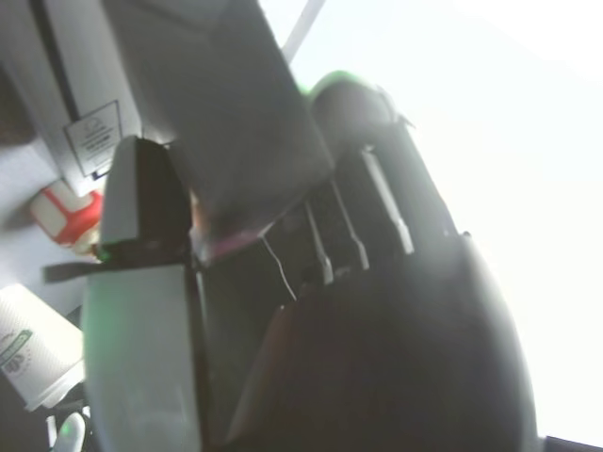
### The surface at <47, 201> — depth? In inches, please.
About 8.5 in

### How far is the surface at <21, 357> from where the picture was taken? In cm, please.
About 32.0 cm

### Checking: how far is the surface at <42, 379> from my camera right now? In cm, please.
About 32.1 cm

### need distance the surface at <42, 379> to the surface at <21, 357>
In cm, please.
About 3.3 cm

